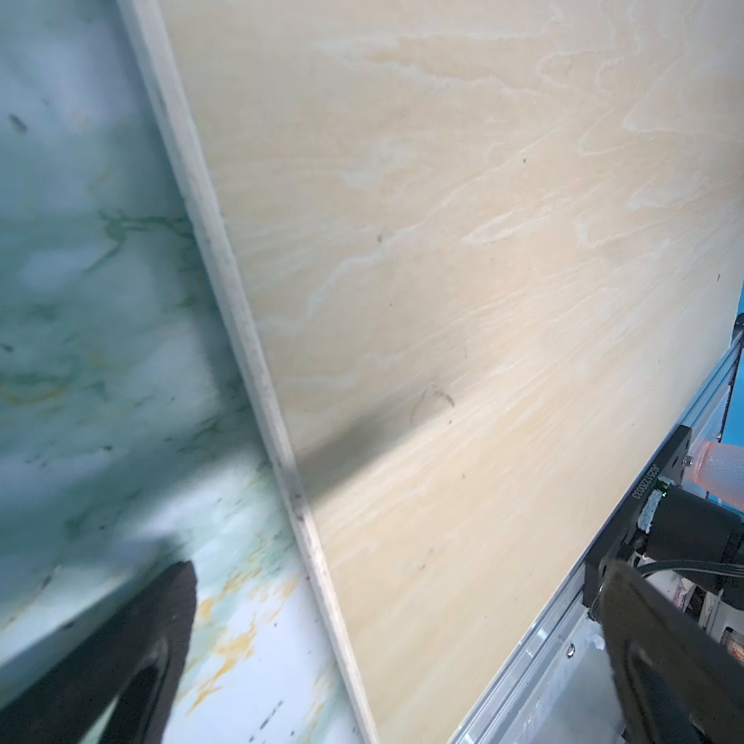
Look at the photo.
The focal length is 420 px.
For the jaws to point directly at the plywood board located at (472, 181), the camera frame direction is up.
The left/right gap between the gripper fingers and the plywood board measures 2cm to the right.
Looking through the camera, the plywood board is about 12cm away.
